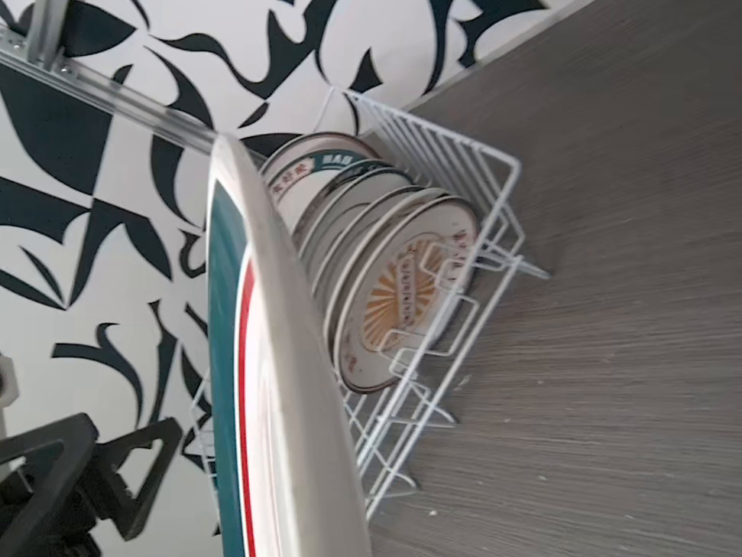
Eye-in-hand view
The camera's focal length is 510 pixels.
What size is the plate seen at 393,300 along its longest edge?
16.6 centimetres
